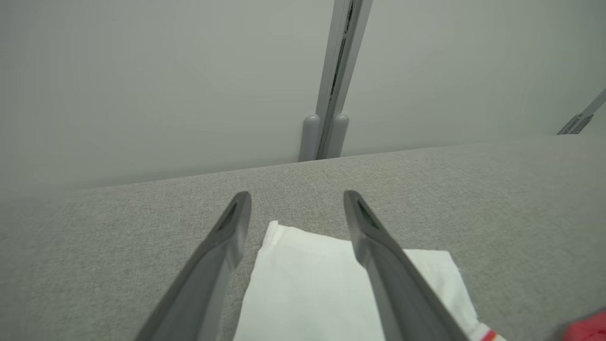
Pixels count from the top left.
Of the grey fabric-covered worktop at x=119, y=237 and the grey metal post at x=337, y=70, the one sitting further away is the grey metal post.
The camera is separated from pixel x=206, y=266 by 7.0 cm.
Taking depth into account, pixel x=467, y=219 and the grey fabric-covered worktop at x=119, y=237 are 26.9 cm apart.
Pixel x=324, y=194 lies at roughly 20.4 cm from the camera.
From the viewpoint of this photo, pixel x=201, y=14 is 34.6 cm away.
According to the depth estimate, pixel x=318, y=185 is 21.3 cm from the camera.
